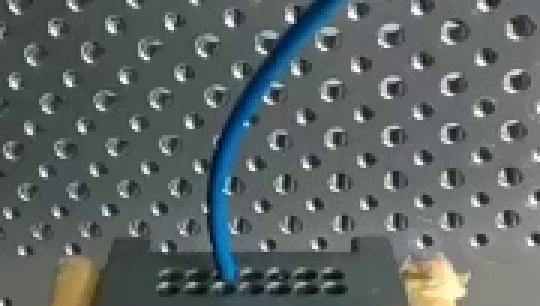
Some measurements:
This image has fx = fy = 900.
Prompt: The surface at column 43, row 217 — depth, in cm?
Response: Approximately 35.0 cm.

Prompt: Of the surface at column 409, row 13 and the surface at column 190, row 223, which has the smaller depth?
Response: The surface at column 409, row 13.

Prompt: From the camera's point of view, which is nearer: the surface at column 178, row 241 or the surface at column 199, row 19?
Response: The surface at column 199, row 19.

